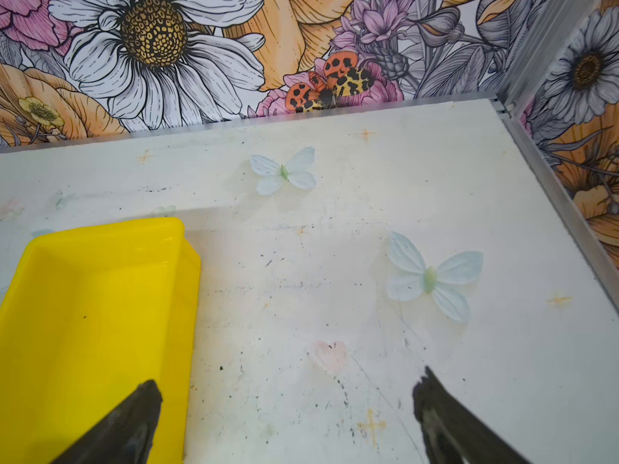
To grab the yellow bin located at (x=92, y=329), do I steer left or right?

left

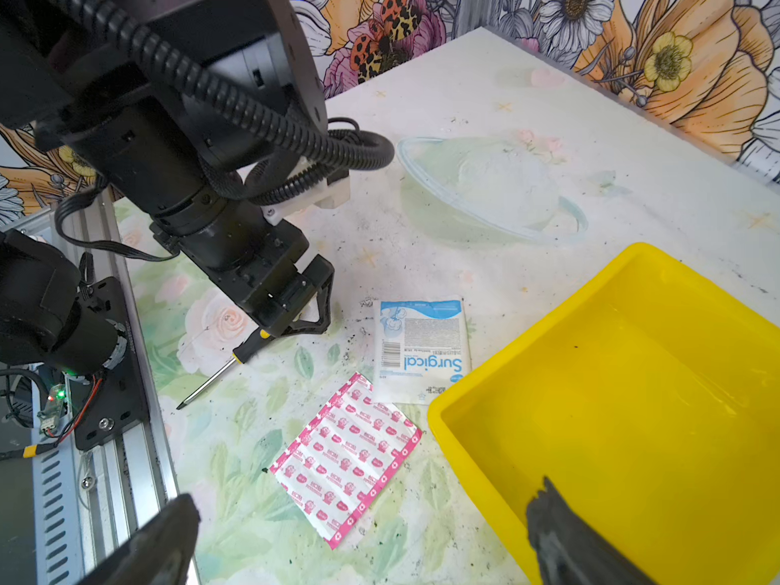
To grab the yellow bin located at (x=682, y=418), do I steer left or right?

right

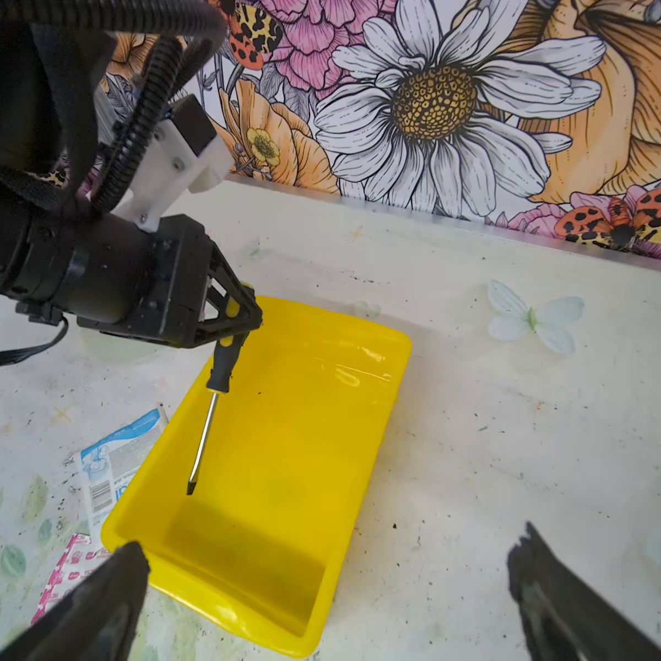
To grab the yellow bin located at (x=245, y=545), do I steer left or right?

left

